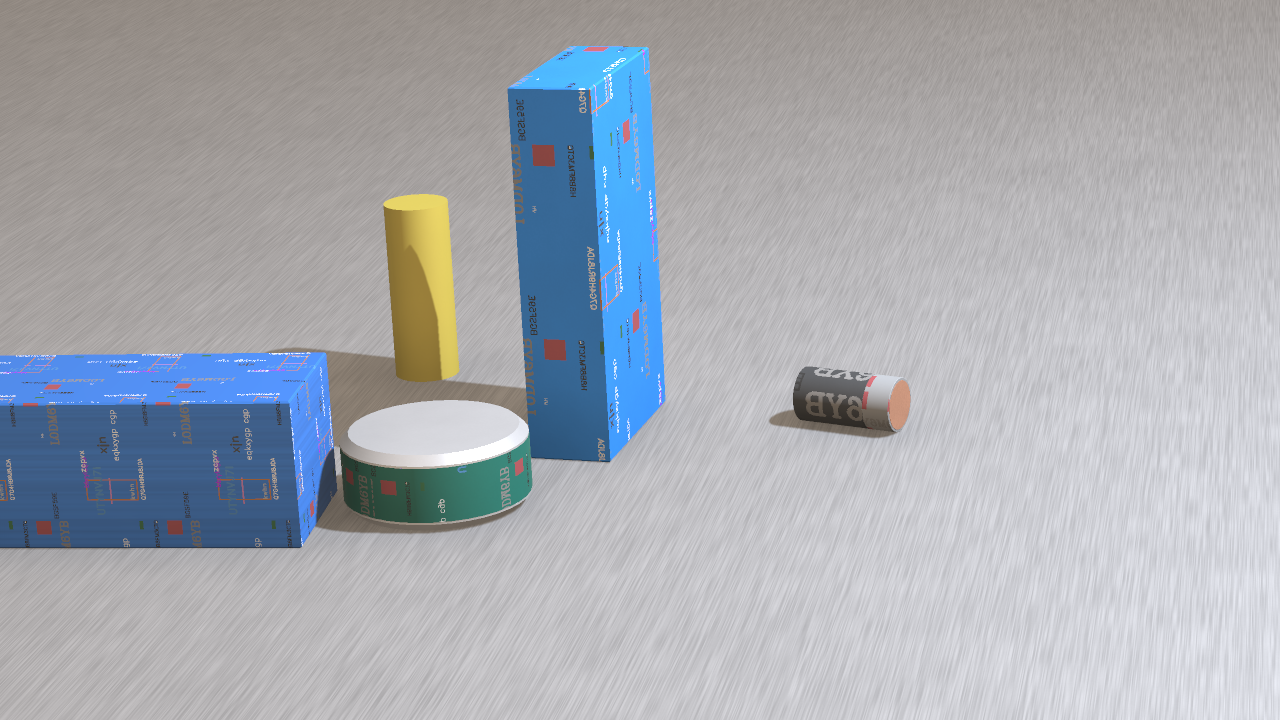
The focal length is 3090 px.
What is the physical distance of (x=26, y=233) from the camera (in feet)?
6.205

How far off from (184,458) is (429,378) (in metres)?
0.247

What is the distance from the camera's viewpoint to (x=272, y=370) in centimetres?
136.6

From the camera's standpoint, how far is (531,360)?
4.678 ft

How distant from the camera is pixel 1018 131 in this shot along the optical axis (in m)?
2.023

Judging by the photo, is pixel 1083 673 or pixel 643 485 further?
pixel 643 485

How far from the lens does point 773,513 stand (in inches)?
53.34

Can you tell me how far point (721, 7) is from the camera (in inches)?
97.73

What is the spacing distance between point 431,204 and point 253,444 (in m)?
0.252

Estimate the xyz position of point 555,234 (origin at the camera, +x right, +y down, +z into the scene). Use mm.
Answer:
(-38, -57, 1403)

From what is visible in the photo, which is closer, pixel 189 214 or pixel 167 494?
pixel 167 494

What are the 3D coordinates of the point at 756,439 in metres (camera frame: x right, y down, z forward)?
(0.055, 0.037, 1.452)

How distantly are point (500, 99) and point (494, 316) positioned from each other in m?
0.548

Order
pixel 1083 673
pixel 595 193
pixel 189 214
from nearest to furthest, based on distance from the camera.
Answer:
pixel 1083 673
pixel 595 193
pixel 189 214

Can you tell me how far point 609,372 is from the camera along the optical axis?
142.2 centimetres

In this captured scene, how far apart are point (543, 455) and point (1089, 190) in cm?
55.3

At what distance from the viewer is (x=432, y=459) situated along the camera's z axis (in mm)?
1344
